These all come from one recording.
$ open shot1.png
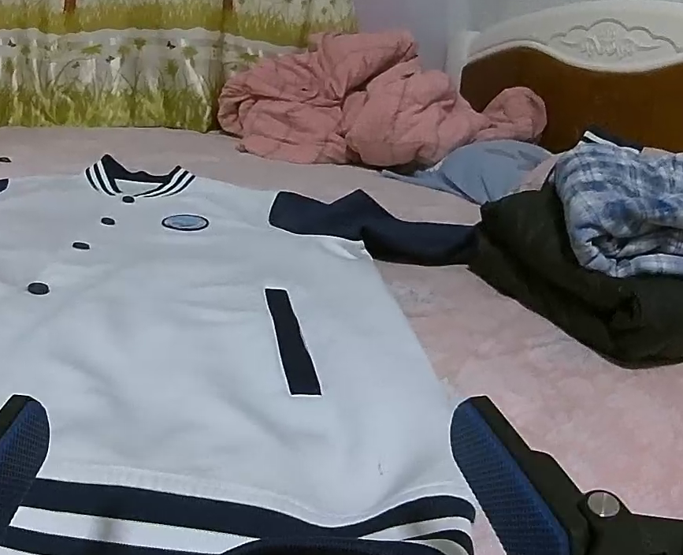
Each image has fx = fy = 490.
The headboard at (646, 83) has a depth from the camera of 90 cm.
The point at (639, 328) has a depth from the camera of 32 cm.
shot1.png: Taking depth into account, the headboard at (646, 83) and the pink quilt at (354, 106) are 74 cm apart.
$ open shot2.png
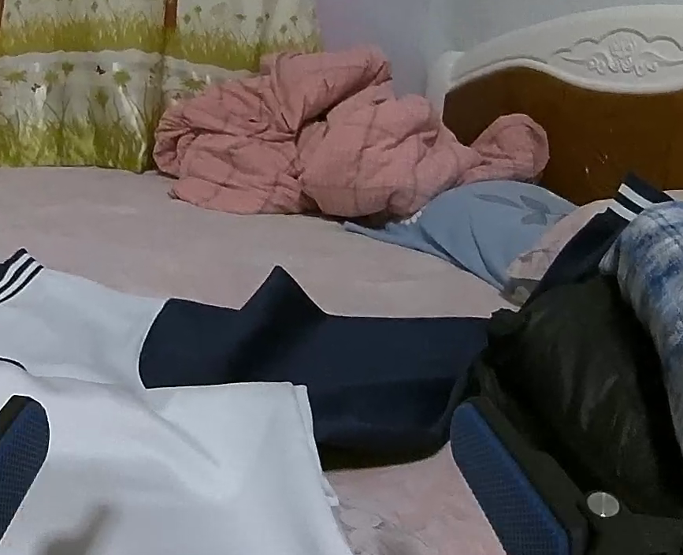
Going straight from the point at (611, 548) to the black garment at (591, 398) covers 18 cm.
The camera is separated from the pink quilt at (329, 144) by 85 cm.
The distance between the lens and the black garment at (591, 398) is 22 cm.
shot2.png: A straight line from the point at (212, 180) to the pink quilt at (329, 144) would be 29 cm long.
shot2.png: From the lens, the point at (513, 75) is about 114 cm away.
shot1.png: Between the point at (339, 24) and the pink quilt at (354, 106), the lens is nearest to the pink quilt at (354, 106).
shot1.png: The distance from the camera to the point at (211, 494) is 18 cm.
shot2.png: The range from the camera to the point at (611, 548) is 6 cm.
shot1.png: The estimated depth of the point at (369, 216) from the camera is 67 cm.
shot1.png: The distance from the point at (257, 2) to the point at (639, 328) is 146 cm.
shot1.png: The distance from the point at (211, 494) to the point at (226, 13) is 151 cm.
